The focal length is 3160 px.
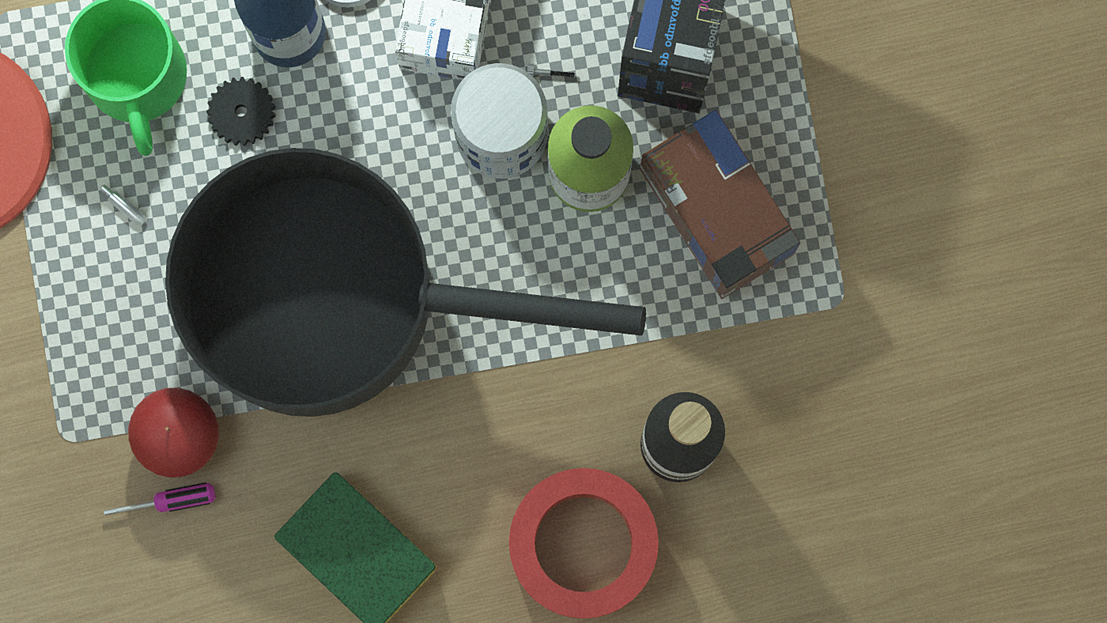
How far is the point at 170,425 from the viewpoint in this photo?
2.437 m

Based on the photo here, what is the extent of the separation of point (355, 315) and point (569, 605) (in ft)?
0.948

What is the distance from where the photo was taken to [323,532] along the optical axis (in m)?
2.460

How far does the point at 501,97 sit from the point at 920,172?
1.160 feet

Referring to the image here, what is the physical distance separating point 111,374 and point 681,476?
0.464 metres

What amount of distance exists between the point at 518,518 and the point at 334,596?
164 millimetres

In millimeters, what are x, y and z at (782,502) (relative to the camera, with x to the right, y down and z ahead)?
(181, 151, 2496)

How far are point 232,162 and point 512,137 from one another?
251 mm

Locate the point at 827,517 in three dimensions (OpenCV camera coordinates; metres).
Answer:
(0.216, 0.163, 2.495)

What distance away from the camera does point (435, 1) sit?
2461 mm

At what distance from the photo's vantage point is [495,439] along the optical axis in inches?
98.50

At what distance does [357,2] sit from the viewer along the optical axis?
8.293 feet

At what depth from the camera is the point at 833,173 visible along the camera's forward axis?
2525 mm

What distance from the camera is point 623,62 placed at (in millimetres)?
2387

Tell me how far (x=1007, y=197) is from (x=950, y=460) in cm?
21.6

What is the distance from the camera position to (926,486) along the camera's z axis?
8.193 feet

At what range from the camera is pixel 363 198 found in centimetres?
251.8

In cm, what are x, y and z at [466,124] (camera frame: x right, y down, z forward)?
(-6.7, -14.3, 241.7)
